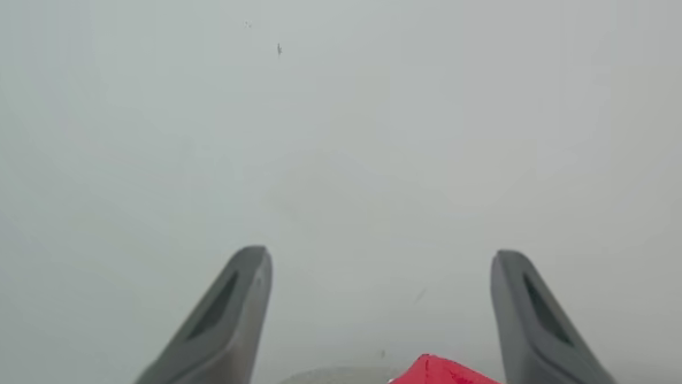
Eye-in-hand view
the spot at (x=1, y=266) depth estimate ... 58.7 centimetres
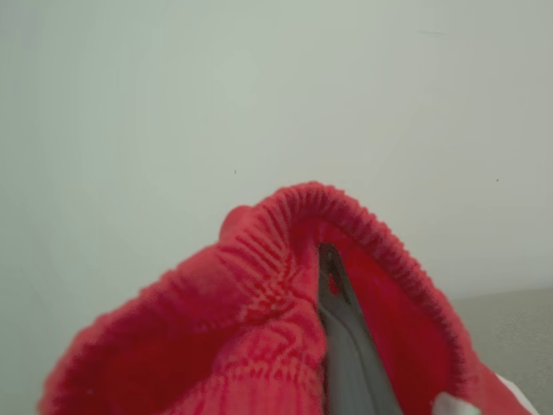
the spot at (x=250, y=10) depth estimate ... 59.7 centimetres
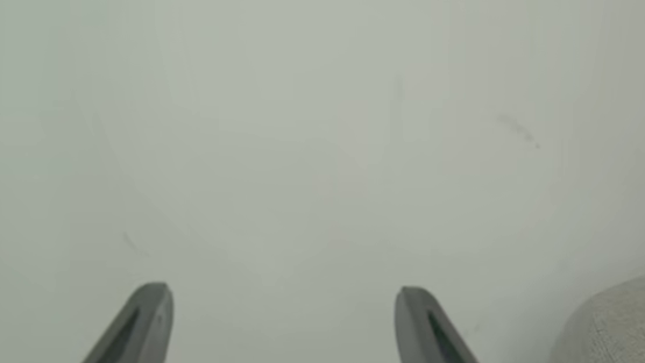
the spot at (x=625, y=111) depth estimate ... 54.0 centimetres
